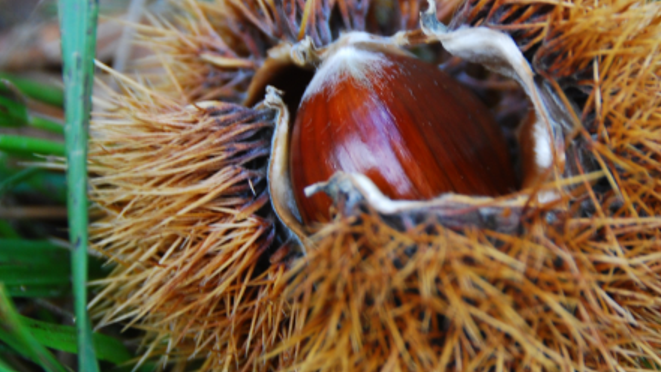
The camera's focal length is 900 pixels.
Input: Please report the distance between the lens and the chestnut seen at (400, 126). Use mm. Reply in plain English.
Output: It's roughly 91 mm from the lens.
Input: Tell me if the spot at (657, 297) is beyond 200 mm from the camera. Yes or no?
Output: no
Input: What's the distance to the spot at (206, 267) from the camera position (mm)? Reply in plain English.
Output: Around 89 mm.
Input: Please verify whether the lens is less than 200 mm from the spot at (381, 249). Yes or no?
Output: yes
